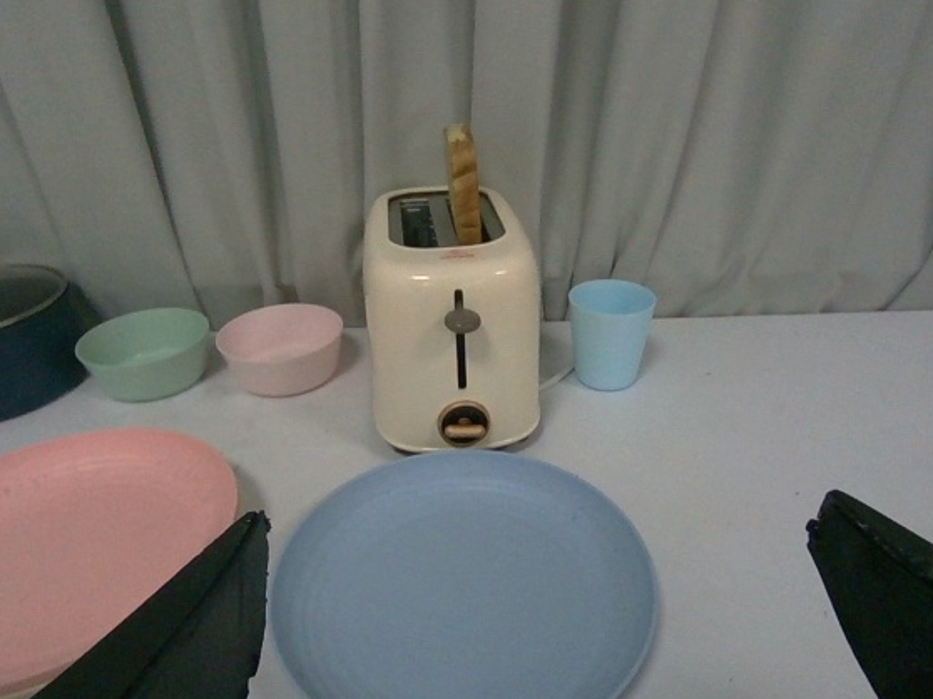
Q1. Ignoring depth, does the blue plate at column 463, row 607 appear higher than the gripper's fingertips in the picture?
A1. no

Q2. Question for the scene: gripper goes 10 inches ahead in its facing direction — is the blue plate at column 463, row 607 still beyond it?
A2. no

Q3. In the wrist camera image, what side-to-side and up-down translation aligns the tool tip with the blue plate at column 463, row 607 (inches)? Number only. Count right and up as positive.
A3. -0.2, -10.1

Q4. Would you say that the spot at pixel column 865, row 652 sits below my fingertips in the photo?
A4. yes

